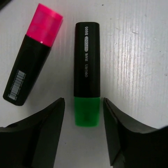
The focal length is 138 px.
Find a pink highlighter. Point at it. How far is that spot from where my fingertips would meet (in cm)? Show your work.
Where the fingertips would meet: at (83, 101), depth ≈ 14.9 cm
Pink highlighter: at (33, 54), depth ≈ 13.3 cm
Ahead = object depth − fingertip depth = 13.3 − 14.9 = -1.6 cm
Right of the fingertips ≈ -4.8 cm
Down from the fingertips ≈ -4.7 cm
Total distance = √(ahead² + right² + down²) = √((-1.6)² + (-4.8)² + (-4.7)²) = 6.9 cm
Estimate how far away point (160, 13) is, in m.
0.135
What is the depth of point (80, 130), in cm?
15.9
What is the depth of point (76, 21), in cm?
14.0
